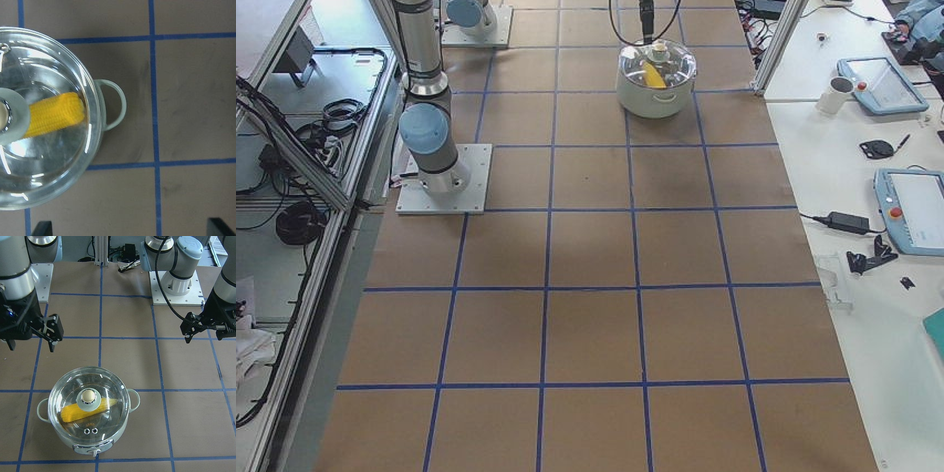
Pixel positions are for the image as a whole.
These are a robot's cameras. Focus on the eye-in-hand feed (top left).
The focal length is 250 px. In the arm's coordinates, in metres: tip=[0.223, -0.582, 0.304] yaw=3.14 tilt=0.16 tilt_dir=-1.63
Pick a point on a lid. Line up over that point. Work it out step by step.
Lid: at (42, 175)
Spot straight below the gripper: (115, 173)
Offset right in the picture ≈ -0.118 m
Offset up in the picture ≈ 0.006 m
Picture right, in the arm's axes = (cos(yaw), sin(yaw)) = (cos(3.14), sin(3.14)) = (-1.000, 0.002)
Picture up, in the arm's axes = (-sin(yaw), cos(yaw)) = (-0.002, -1.000)
Move = offset right × picture right + offset up × picture up = -0.118 × (-1.000, 0.002) + 0.006 × (-0.002, -1.000) = (0.118, -0.006) m
New position = tip + move = (0.223, -0.582) + (0.118, -0.006) = (0.341, -0.588) m
Distance to move = √(0.118² + (-0.006)²) = 0.118 m
Lined up already (within 0.02 m)? 0.118 ≥ 0.02, so no
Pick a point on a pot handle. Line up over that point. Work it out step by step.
Pot handle: at (116, 103)
Spot straight below the gripper: (115, 173)
Offset right in the picture ≈ 0.005 m
Offset up in the picture ≈ 0.126 m
Picture right, in the arm's axes = (cos(yaw), sin(yaw)) = (cos(3.14), sin(3.14)) = (-1.000, 0.002)
Picture up, in the arm's axes = (-sin(yaw), cos(yaw)) = (-0.002, -1.000)
Move = offset right × picture right + offset up × picture up = 0.005 × (-1.000, 0.002) + 0.126 × (-0.002, -1.000) = (-0.005, -0.126) m
New position = tip + move = (0.223, -0.582) + (-0.005, -0.126) = (0.218, -0.708) m
Distance to move = √((-0.005)² + (-0.126)²) = 0.126 m
Lined up already (within 0.02 m)? 0.126 ≥ 0.02, so no
